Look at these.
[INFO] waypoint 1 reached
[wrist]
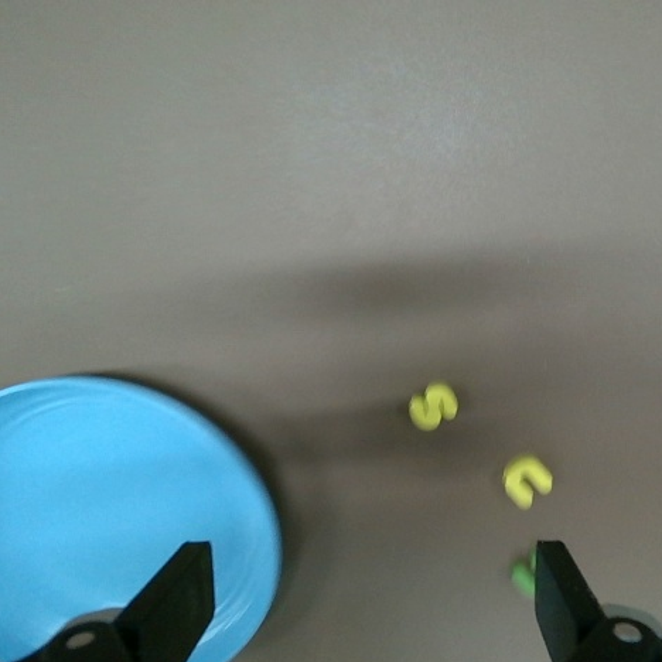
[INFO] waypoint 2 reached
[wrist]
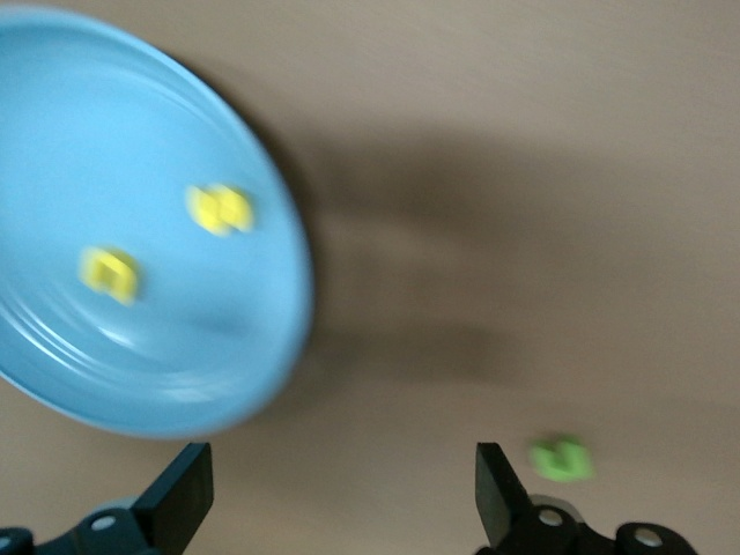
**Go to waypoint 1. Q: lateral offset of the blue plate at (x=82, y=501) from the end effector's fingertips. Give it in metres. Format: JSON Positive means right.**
{"right_m": -0.178}

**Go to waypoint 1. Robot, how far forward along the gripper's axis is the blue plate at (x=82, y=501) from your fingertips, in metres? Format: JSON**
{"result_m": 0.145}

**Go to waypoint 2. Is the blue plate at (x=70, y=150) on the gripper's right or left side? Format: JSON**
{"result": "left"}

